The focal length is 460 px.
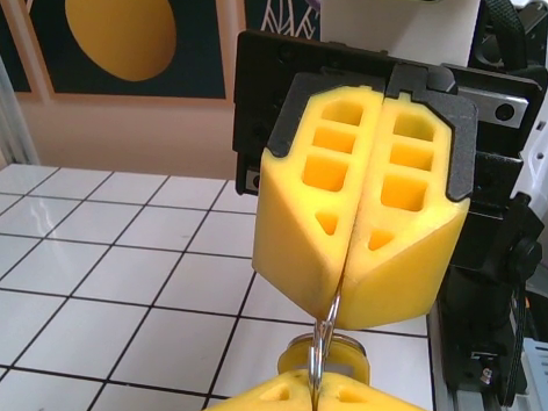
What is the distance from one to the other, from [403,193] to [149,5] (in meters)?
0.701

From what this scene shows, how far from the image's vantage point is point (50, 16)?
75.1 cm

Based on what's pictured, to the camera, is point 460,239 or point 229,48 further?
point 229,48

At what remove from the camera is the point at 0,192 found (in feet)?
2.456

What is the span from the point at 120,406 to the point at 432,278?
0.379 m

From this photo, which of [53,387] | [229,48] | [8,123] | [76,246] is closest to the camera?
[53,387]

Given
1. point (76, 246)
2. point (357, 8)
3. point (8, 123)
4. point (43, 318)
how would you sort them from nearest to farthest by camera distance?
point (357, 8) → point (43, 318) → point (76, 246) → point (8, 123)

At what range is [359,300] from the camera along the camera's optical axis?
0.309ft

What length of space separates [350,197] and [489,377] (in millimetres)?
372

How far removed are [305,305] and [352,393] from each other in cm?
2.6

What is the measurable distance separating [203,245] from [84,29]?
1.357ft

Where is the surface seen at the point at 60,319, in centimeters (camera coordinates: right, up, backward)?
(-22.8, -12.3, -50.1)

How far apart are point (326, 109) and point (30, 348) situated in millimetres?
462

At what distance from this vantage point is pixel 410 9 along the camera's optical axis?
5.65 inches

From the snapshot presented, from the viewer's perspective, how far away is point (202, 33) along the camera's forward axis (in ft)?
2.333

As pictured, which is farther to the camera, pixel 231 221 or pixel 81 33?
pixel 81 33

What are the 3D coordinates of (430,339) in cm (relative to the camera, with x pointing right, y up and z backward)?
(15.8, -13.6, -44.8)

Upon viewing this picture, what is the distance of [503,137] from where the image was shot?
15.2 cm

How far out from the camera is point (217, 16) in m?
0.694

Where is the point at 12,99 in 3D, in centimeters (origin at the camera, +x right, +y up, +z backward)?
(-45.4, 18.4, -83.6)

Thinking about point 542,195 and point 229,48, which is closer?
point 542,195

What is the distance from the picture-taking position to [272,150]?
0.113m

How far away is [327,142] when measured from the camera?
0.391 feet
